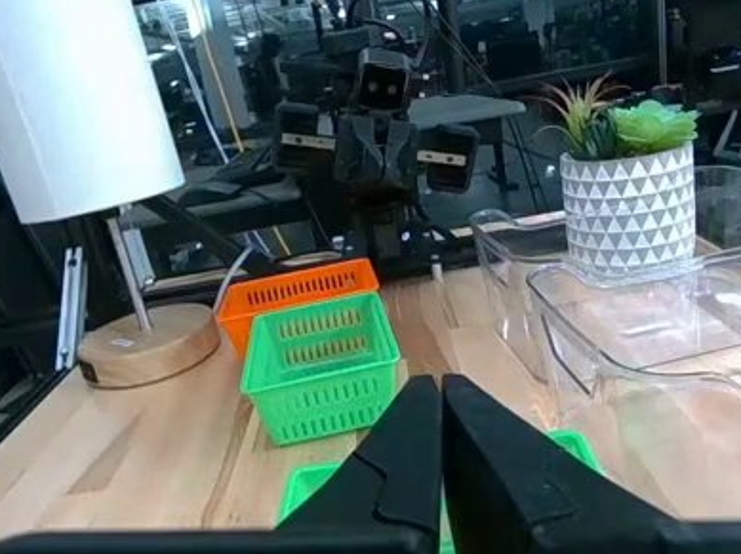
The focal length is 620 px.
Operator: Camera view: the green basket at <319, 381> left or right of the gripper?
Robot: Left, as far as I can tell.
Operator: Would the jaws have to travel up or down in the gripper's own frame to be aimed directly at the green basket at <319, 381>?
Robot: You'd move down.
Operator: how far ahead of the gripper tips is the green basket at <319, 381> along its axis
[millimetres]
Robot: 303 mm along the approach axis.
